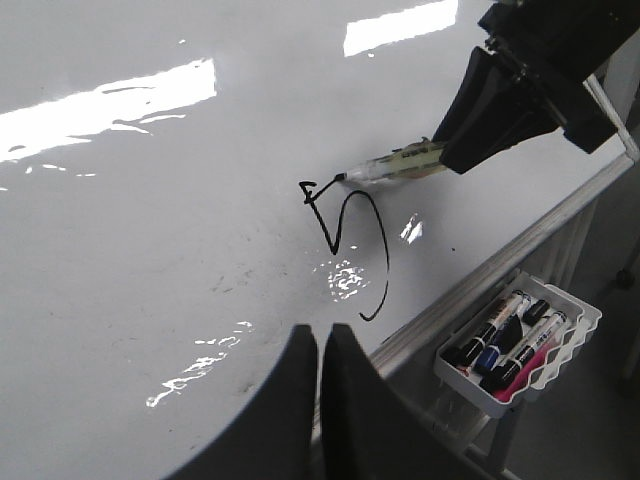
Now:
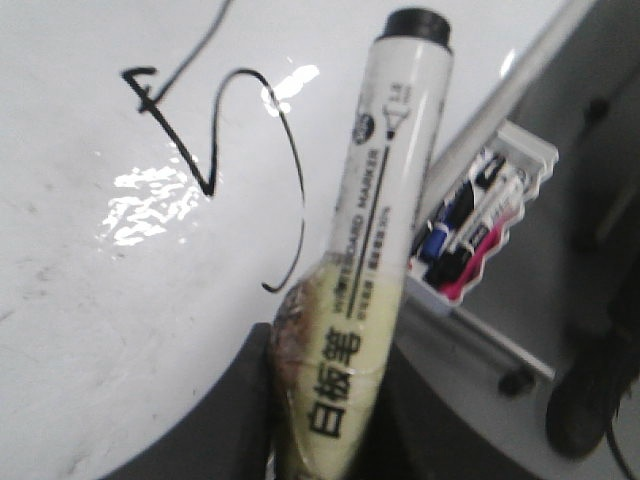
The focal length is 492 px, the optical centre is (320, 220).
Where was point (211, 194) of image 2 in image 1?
[335, 254]
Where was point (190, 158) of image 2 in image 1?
[326, 231]
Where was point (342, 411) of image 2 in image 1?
moved
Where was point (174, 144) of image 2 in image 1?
[319, 222]
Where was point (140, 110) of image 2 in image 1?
[305, 202]
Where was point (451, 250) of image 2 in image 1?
[502, 364]
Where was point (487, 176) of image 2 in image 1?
[533, 314]
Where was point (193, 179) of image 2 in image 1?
[326, 243]
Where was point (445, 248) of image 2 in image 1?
[497, 364]
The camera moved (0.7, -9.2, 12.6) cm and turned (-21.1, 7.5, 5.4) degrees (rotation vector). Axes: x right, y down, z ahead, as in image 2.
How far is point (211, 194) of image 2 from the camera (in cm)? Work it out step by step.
Same point in image 1: (335, 254)
Lens distortion: small
Without the rotation = (335, 254) rotated by (21.1, -7.5, -5.4) degrees = (263, 69)
Disparity in y = 69 - 194 = -125 px
Pixels from centre = 69 - 220 = -151 px
Depth = (focal length * move down - pixels from centre * move ahead) / disparity = (492 * (-9.2) - (-151) * 12.6) / (-125) = (-4526.4 - (-1902.6)) / (-125) = -2623.8 / (-125) = 21.0 cm
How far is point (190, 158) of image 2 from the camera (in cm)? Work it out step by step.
Same point in image 1: (326, 231)
Lens distortion: small
Without the rotation = (326, 231) rotated by (21.1, -7.5, -5.4) degrees = (251, 45)
Disparity in y = 45 - 158 = -113 px
Pixels from centre = 45 - 220 = -175 px
Depth = (focal length * move down - pixels from centre * move ahead) / disparity = (492 * (-9.2) - (-175) * 12.6) / (-113) = (-4526.4 - (-2205)) / (-113) = -2321.4 / (-113) = 20.5 cm
